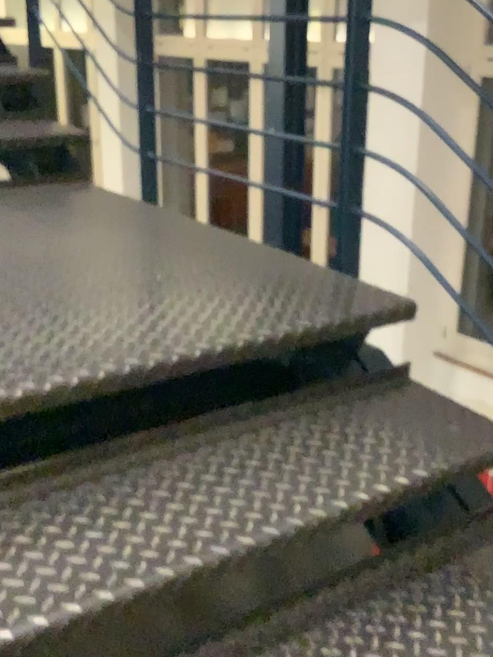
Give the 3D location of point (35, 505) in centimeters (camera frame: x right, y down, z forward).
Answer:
(-32, 27, 132)

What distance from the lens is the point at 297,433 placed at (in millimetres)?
1581

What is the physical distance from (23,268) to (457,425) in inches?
39.3

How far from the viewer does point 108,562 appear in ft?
3.86

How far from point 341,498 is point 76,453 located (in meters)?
0.48

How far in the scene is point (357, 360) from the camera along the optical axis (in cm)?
180

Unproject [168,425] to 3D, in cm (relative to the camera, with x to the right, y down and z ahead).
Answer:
(-15, 18, 165)

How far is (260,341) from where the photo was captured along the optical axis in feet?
5.12

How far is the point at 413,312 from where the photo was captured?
182cm

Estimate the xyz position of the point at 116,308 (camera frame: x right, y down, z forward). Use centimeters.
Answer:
(-25, -4, 166)

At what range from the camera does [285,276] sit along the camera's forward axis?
1.87 meters

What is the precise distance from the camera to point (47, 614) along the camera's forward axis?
3.61 ft

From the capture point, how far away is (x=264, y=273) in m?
1.90

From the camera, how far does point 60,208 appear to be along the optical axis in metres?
2.55
